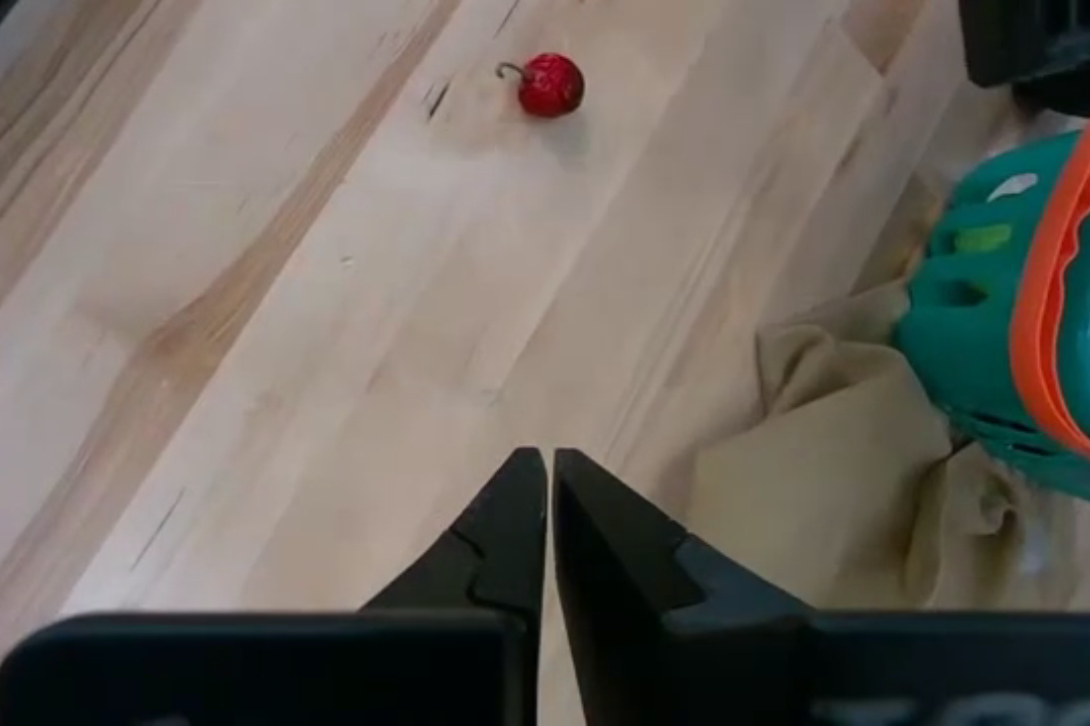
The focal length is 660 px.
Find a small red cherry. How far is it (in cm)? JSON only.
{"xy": [550, 91], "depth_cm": 22.6}
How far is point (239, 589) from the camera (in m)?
0.214
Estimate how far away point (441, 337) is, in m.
0.233
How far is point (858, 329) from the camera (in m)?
0.315
